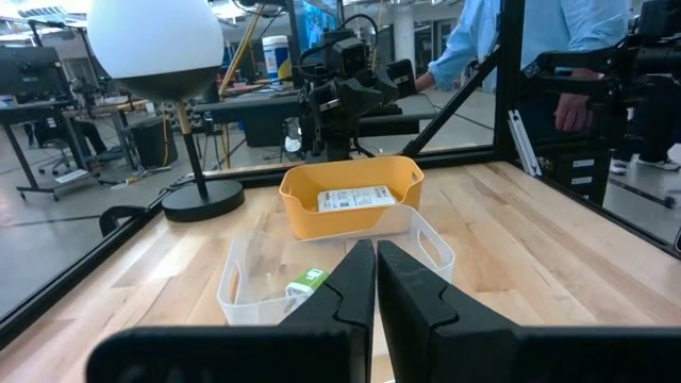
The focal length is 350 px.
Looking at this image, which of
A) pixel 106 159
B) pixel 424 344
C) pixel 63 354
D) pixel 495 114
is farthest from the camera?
pixel 106 159

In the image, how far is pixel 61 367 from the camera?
0.319 m

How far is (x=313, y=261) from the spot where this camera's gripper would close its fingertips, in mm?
317

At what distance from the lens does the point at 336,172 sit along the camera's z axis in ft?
1.899

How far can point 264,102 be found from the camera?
42.32 inches

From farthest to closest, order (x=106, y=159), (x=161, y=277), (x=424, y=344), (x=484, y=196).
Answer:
(x=106, y=159)
(x=484, y=196)
(x=161, y=277)
(x=424, y=344)

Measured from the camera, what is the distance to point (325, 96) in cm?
58.5

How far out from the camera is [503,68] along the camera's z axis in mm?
679

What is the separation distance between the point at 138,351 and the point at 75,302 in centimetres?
49.6

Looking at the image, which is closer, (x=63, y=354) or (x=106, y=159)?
(x=63, y=354)

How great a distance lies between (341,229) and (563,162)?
1.988 feet

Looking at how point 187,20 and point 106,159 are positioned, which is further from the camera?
point 106,159

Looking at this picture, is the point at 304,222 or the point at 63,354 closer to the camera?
the point at 63,354

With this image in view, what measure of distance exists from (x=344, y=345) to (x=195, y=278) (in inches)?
17.77

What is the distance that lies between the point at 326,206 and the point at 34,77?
405.6 centimetres

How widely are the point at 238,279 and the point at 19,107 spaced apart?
4045 millimetres

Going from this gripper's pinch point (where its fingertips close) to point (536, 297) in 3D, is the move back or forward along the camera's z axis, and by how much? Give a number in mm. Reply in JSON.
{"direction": "forward", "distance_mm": 232}

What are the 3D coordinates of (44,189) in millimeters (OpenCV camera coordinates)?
(-2736, -47, 3114)

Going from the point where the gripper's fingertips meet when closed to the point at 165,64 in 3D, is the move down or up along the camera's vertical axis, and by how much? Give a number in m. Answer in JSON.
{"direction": "up", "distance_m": 0.216}

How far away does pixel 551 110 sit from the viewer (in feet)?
2.459

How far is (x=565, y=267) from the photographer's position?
380 mm

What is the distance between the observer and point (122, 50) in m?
0.501

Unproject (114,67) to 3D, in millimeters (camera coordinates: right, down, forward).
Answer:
(-336, -187, 500)

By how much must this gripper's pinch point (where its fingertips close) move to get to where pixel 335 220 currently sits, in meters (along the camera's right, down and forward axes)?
(-0.020, 0.015, 0.350)

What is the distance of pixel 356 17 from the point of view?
548mm

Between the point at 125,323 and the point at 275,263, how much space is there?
0.558 feet

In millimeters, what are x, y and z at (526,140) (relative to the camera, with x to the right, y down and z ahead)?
(362, -107, 679)
